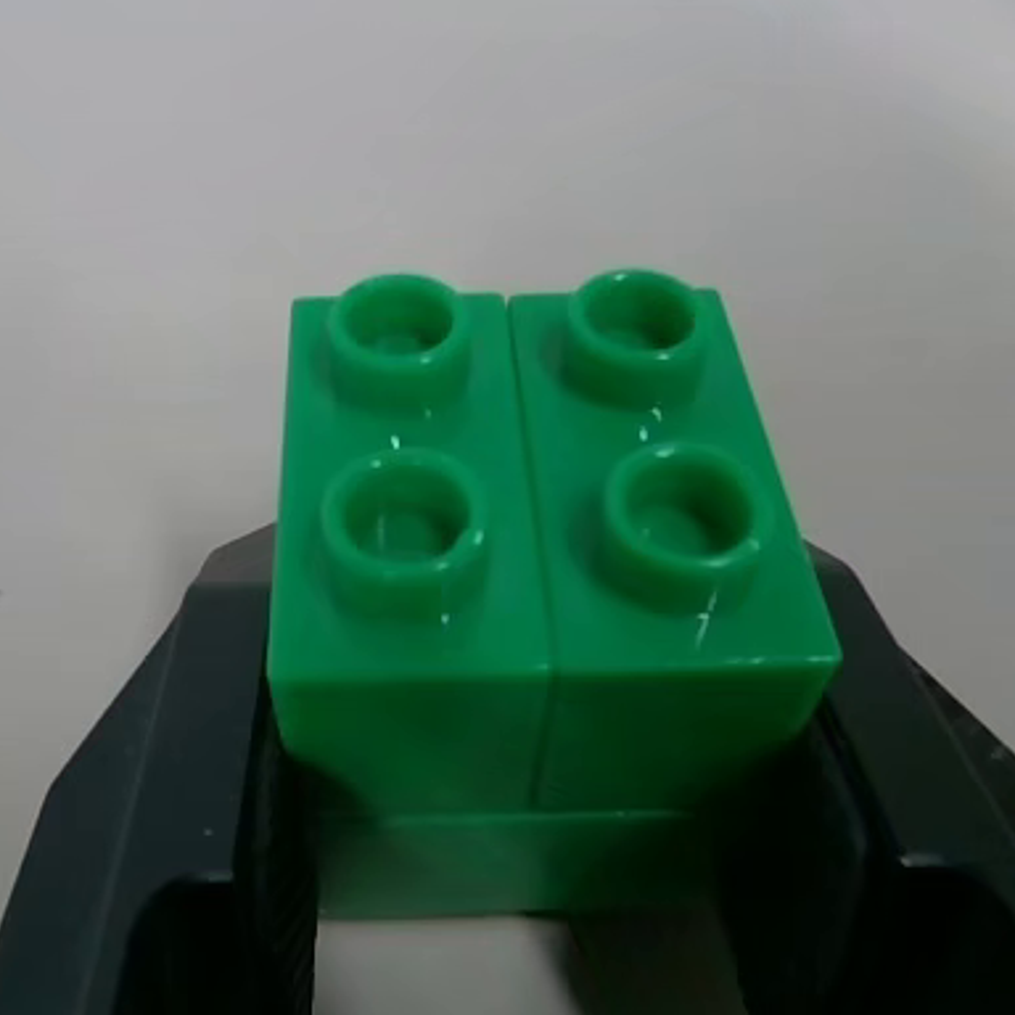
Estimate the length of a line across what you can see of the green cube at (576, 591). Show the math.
True size ~ 3.3 cm
Edge pixels: (271, 598), (821, 587)
Size in pixels = sqrt((821 - 271)**2 + (598 - 587)**2) = 550 px
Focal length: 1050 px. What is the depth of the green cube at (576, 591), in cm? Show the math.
Distance = focal length * true size / size in pixels = 1050 * 3.3 / 550 = 6.3 cm
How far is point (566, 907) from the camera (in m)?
0.08
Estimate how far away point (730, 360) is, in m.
0.07
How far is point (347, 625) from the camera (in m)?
0.06
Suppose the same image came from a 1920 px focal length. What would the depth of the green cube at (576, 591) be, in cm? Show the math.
Distance = focal length * true size / size in pixels = 1920 * 3.3 / 550 = 11.5 cm
